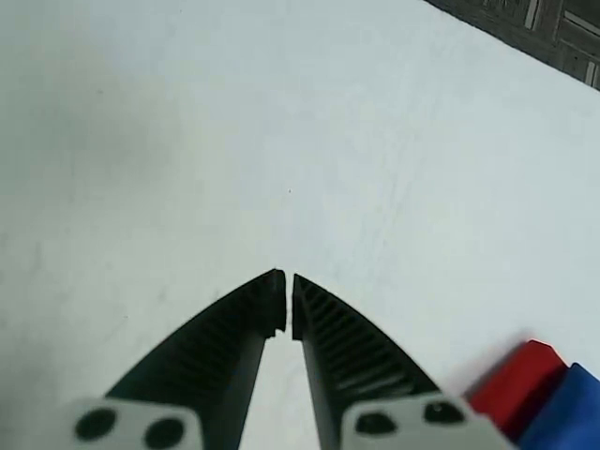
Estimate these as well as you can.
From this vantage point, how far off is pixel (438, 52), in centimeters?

28.7 cm

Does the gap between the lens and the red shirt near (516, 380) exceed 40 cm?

no

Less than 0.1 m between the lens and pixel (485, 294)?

no

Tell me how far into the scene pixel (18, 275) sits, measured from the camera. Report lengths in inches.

8.7 in

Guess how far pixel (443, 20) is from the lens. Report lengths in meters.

0.291 m

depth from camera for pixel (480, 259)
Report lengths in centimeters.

28.0 cm

